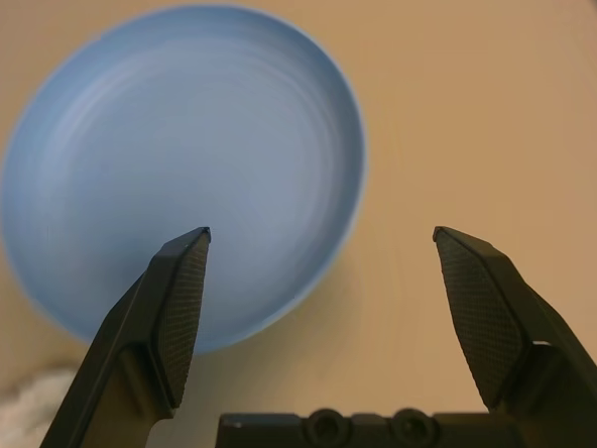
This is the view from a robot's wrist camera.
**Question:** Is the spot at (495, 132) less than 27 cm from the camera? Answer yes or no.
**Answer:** Yes.

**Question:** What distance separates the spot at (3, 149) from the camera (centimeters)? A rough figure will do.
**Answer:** 25

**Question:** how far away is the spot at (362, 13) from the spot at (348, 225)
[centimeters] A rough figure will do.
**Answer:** 14

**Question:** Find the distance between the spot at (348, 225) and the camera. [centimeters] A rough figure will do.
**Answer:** 19

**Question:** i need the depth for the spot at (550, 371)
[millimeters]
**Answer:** 79

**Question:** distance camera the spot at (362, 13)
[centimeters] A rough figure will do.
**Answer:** 24

